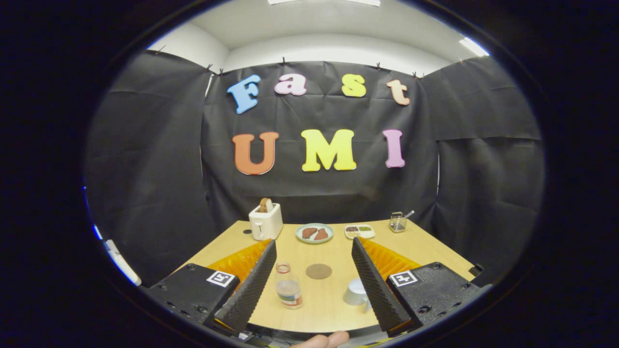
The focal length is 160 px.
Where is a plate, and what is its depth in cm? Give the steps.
Location: (315, 233)
Endpoints: (295, 233), (333, 233)
Size in the image = 333 - 295 = 38 px
True size: about 19.4 cm
Distance from the camera = focal length * true size / size in the image = 160 * 19.4 / 38 = 81.7 cm
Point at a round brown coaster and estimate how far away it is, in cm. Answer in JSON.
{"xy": [318, 271], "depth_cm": 47.7}
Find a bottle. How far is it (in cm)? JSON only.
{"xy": [288, 286], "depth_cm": 26.4}
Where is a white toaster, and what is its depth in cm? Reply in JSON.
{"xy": [265, 222], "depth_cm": 69.3}
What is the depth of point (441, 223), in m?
0.90
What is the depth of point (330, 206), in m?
0.99
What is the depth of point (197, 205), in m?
0.85
